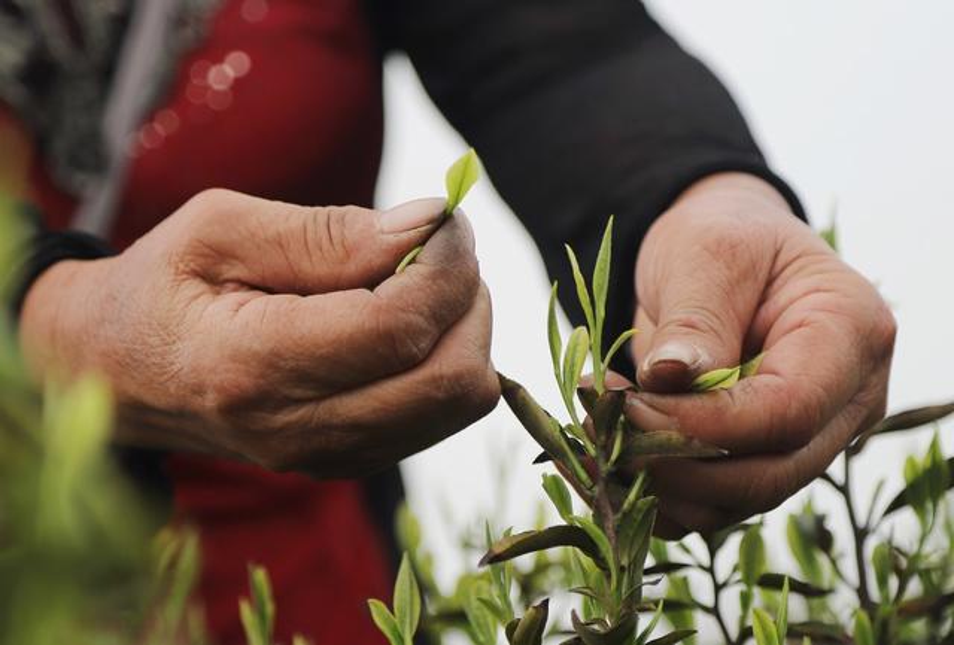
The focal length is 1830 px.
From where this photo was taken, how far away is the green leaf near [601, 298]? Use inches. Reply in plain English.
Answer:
The depth of the green leaf near [601, 298] is 19.9 in.
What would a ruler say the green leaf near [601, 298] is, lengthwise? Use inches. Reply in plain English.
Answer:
Along its longest axis, the green leaf near [601, 298] measures 1.9 in.
